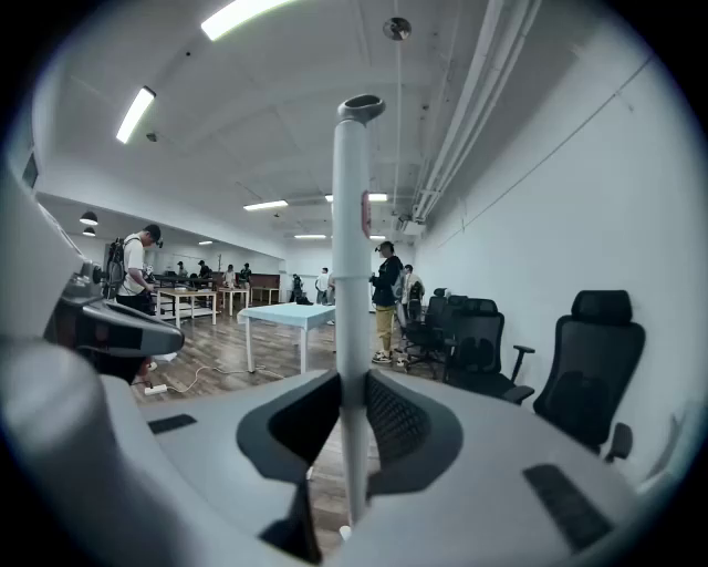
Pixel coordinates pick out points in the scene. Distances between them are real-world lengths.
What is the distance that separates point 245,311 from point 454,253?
10.713ft

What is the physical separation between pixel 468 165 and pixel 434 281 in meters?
2.51

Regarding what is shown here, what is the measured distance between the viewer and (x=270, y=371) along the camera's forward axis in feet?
5.72

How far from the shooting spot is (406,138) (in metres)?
2.12

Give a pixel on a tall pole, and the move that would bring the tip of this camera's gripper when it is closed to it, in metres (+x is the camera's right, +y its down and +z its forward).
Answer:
(351, 255), offset (0.005, -0.072, -0.010)

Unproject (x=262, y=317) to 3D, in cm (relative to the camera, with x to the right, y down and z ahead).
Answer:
(-94.8, 30.0, 157.8)

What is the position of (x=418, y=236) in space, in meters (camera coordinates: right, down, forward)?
(2.243, -1.819, 5.525)

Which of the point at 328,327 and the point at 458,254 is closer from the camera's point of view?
the point at 458,254

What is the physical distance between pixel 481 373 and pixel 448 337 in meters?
0.87

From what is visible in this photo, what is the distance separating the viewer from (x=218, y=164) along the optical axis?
2462mm

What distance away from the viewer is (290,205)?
4507 mm

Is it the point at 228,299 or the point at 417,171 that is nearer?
the point at 417,171

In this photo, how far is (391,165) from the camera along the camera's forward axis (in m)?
2.81

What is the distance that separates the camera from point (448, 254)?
2942 millimetres

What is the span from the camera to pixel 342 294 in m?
0.10

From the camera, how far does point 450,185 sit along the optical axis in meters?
2.74

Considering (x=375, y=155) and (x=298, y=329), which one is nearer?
(x=375, y=155)

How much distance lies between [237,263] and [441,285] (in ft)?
22.11
